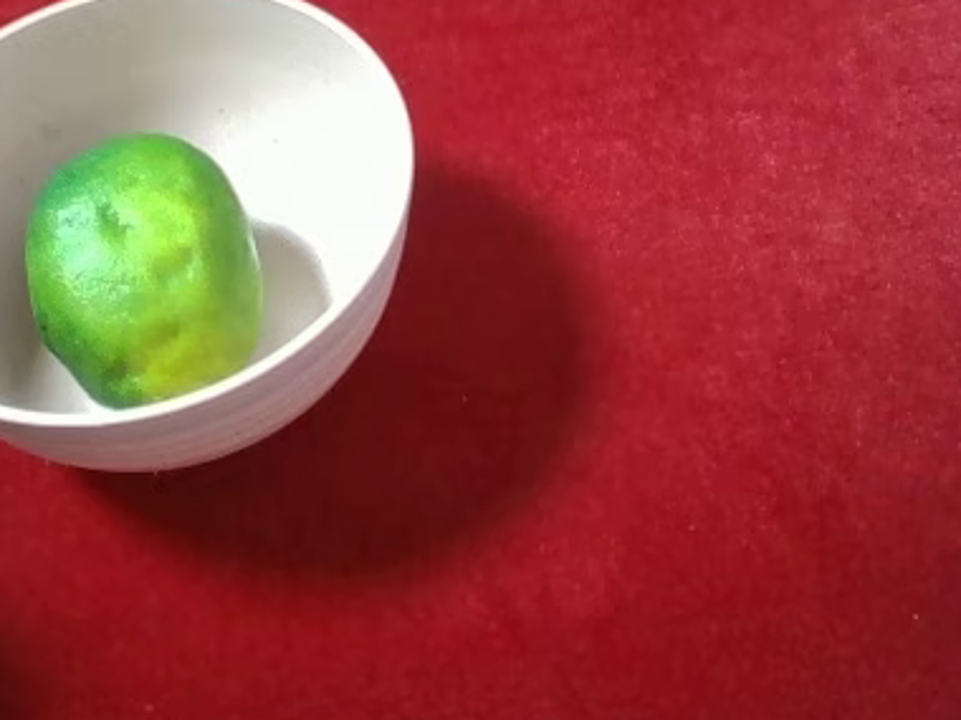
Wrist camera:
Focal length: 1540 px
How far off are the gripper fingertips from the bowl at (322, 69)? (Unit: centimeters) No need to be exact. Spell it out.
thirty-three centimetres

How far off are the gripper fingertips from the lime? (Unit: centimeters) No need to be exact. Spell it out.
twenty-nine centimetres

